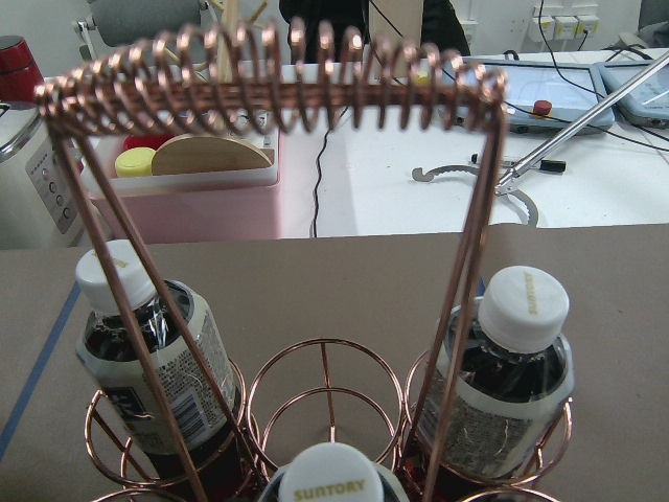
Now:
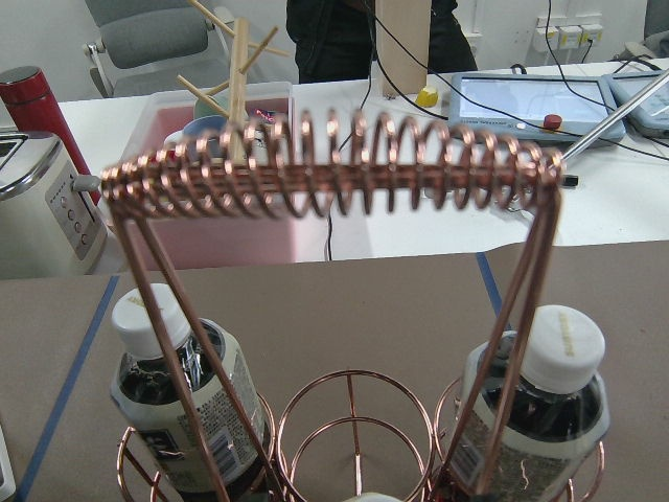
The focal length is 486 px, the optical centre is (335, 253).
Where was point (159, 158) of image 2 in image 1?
[94, 70]
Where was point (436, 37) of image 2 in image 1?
[429, 20]
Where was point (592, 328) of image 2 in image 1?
[557, 289]
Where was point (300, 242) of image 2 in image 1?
[285, 220]
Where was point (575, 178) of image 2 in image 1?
[562, 164]
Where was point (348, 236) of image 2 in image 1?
[334, 216]
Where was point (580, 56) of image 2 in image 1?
[575, 47]
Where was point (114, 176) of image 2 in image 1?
[49, 91]
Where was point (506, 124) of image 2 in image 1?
hidden
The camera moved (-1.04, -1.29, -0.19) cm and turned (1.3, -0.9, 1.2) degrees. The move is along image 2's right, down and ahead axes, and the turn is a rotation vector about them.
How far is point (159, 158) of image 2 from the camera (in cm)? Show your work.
Same point in image 1: (94, 70)
Lens distortion: small
With the camera's turn undone = (94, 70) rotated by (-1.3, 0.9, -1.2) degrees = (102, 89)
Parallax in y = 89 − 158 = -69 px
Pixels from centre = 89 − 253 = -164 px
Depth = (focal length × move down − pixels from centre × move ahead) ÷ parallax = (486 × (-1.29) − (-164) × (-0.19)) ÷ (-69) = (-626.94 − 31.16) ÷ (-69) = -658.1 ÷ (-69) = 9.5 cm
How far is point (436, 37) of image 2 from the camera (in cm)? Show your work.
Same point in image 1: (429, 20)
Lens distortion: small
With the camera's turn undone = (429, 20) rotated by (-1.3, 0.9, -1.2) degrees = (431, 31)
Parallax in y = 31 − 37 = -6 px, too small to triangulate
Depth by eye ≈ 120.9 cm
